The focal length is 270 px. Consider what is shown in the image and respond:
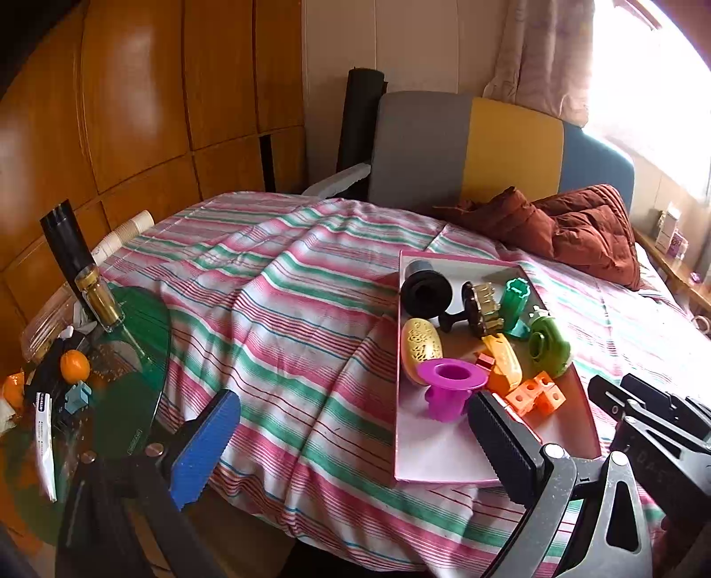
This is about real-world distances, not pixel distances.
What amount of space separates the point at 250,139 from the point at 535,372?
1.268 m

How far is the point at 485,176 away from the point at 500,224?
57.2cm

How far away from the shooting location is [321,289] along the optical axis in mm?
364

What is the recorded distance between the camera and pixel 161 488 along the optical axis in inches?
1.79

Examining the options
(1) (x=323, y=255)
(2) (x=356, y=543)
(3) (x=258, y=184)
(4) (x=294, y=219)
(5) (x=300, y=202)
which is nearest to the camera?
(2) (x=356, y=543)

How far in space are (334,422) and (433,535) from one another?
126 mm

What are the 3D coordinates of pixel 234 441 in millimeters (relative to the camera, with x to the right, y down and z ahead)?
(-102, 112, 200)

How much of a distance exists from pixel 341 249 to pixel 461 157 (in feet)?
2.501

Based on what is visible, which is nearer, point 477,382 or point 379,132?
point 477,382

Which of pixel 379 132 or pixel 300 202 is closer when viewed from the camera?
pixel 300 202

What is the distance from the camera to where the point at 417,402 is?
22.8 centimetres

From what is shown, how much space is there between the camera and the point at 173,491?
50 mm

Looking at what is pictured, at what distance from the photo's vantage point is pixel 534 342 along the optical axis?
0.790 ft

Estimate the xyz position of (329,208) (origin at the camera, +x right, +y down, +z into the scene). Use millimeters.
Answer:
(-52, -225, 570)

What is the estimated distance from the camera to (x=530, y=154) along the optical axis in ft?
2.375

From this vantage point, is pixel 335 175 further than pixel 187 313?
Yes

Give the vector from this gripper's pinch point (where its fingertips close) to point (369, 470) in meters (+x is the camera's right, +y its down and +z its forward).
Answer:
(0.013, 0.088, 0.054)

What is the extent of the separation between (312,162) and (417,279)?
140.0cm

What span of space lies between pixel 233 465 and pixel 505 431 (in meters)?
0.209

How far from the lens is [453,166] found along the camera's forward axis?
2.902ft

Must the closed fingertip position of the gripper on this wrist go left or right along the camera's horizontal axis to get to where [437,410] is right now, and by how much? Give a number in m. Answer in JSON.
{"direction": "right", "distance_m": 0.067}

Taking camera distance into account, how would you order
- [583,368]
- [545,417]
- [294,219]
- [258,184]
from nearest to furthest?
[545,417] → [583,368] → [294,219] → [258,184]

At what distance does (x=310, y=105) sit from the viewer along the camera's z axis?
1174 millimetres

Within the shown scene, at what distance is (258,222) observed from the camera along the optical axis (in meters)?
0.553

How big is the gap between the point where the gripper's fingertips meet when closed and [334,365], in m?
0.139

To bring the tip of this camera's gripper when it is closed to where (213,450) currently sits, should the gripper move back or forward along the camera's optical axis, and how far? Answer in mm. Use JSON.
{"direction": "back", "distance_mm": 53}

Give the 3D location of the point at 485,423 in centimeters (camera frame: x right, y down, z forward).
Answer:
(5.0, 4.2, 8.8)
